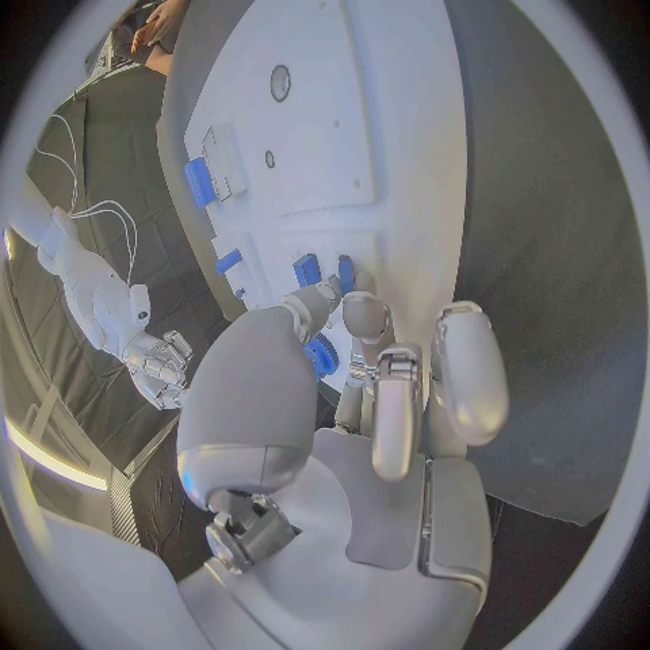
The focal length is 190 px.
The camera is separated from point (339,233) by 12.2 centimetres.
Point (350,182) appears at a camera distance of 9.6 centimetres.
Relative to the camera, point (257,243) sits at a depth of 21.1 centimetres.
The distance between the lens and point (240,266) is 26.2 centimetres.
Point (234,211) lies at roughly 21.0 centimetres from the camera.
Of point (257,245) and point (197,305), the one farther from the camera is point (197,305).
